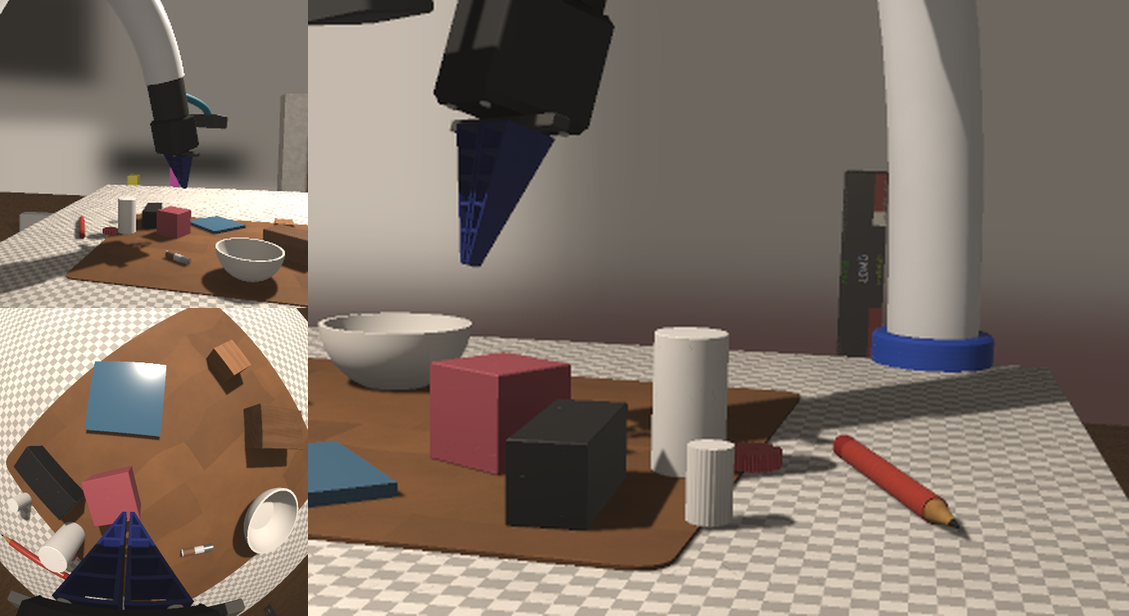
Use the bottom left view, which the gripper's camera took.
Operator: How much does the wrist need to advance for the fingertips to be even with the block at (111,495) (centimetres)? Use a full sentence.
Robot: The axial distance from the jaws to the block at (111,495) is 4.4 centimeters.
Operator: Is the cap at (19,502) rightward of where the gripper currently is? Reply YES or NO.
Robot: NO
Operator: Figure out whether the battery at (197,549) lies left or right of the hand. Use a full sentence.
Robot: Measured against the claw, the battery at (197,549) lies right.
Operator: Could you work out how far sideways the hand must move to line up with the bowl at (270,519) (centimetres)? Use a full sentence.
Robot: Laterally, the bowl at (270,519) lies away from the gripper tips by 20.4 centimeters right.
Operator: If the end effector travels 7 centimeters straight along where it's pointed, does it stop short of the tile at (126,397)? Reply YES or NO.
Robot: YES
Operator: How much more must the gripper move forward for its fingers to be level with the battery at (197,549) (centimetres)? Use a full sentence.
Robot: The gripper's remaining advance to be level with the battery at (197,549) is 5.1 centimeters.
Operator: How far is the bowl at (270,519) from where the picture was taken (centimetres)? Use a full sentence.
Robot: In camera coordinates, the bowl at (270,519) has a depth of 20.2 centimeters.
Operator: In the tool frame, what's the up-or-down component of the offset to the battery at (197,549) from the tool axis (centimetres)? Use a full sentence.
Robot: In the wrist camera image, the vertical offset of the battery at (197,549) from the gripper's pointing line is 10.7 centimeters down.
